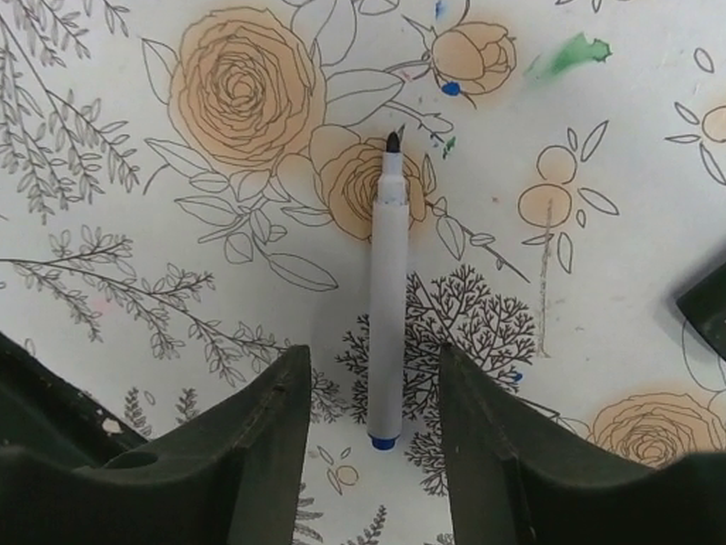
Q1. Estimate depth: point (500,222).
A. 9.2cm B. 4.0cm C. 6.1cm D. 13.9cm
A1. D. 13.9cm

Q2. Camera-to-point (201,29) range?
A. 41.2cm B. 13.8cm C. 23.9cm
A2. B. 13.8cm

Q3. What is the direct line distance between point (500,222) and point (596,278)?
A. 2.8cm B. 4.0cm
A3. A. 2.8cm

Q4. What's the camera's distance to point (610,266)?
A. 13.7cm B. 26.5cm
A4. A. 13.7cm

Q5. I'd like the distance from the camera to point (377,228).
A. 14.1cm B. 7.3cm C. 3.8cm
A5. A. 14.1cm

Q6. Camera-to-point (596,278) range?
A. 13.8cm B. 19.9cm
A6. A. 13.8cm

